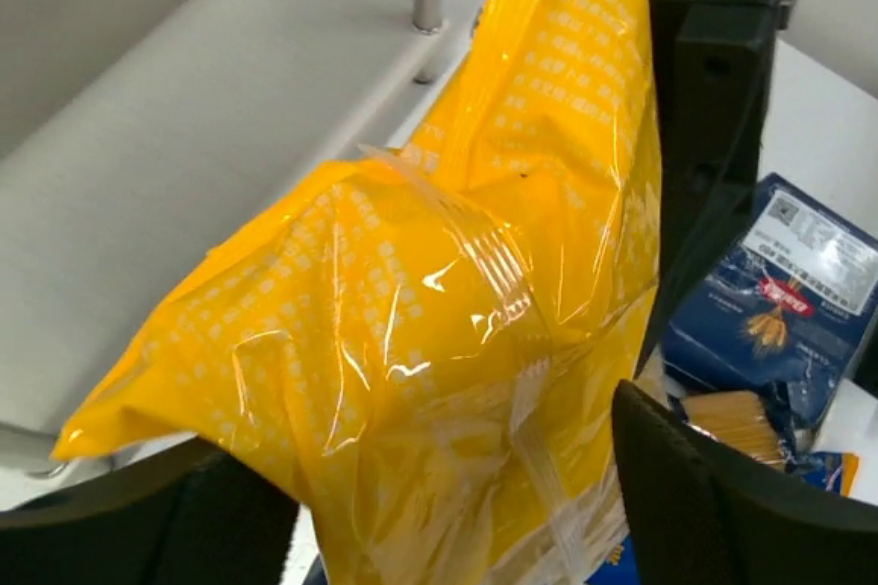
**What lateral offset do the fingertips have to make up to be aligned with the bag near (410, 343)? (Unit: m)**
0.007 metres left.

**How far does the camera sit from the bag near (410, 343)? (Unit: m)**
Around 0.105 metres.

